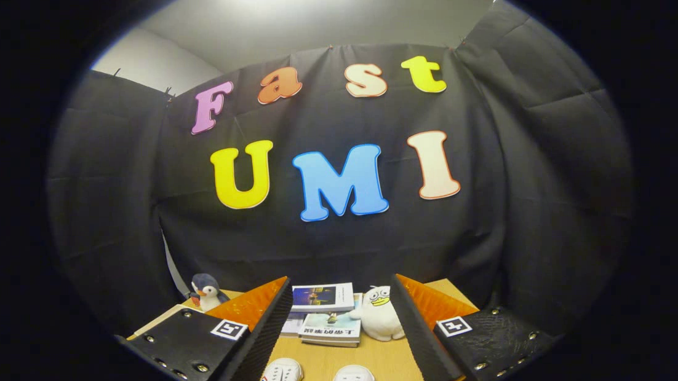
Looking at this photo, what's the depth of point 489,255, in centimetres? 64.6 cm
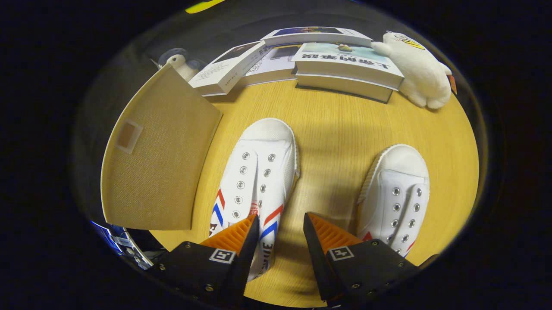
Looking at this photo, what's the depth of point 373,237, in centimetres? 8.6 cm
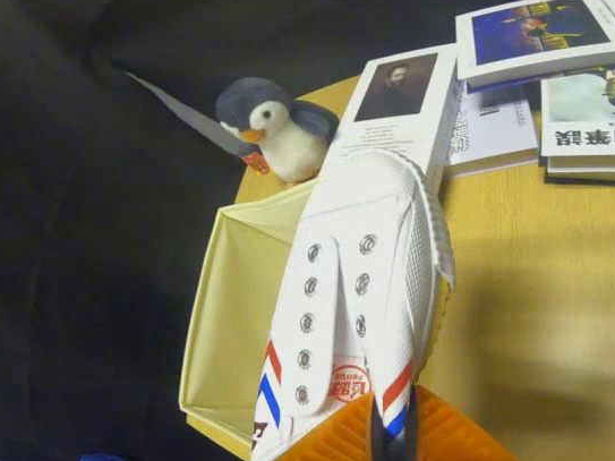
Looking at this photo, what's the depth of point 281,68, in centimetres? 83.1 cm
